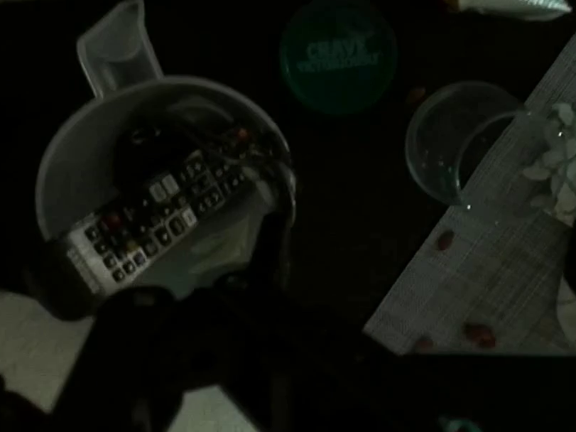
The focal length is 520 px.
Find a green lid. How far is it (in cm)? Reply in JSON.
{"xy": [338, 56], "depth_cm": 37.2}
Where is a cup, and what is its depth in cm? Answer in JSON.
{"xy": [72, 163], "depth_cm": 27.3}
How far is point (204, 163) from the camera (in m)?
0.31
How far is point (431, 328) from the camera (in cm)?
44.7
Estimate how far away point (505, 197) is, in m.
0.42
